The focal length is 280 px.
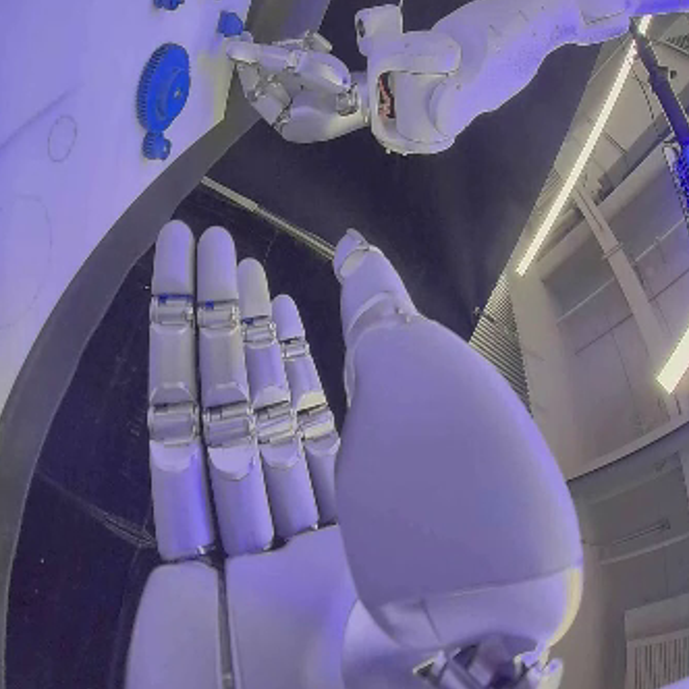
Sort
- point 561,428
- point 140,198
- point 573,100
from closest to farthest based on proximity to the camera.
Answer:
point 140,198, point 573,100, point 561,428

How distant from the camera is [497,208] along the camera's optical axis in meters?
1.092

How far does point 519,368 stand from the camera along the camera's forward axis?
62.62 inches

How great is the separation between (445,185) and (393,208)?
0.770 ft

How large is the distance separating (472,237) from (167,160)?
1223 millimetres

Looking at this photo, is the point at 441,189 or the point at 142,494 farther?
the point at 441,189

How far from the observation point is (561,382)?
1.882 meters

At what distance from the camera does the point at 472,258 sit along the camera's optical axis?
1.207m

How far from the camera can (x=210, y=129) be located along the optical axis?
29.8cm

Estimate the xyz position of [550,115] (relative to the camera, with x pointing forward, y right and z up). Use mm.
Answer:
(872, 896, 839)

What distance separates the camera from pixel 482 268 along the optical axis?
4.044ft

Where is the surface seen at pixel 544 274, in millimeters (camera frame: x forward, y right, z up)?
(2248, 1930, 562)

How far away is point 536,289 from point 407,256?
1.760m

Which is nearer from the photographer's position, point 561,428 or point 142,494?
point 142,494

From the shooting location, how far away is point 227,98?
296 millimetres

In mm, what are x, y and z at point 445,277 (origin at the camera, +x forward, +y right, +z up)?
(1245, 470, 257)

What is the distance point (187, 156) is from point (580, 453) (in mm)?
2692

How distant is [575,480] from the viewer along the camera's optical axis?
146.0 cm

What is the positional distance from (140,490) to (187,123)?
0.625m

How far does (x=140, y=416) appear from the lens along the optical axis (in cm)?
58.8

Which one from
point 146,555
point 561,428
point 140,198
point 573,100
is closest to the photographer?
point 140,198

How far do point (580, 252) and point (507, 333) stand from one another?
55.75 inches
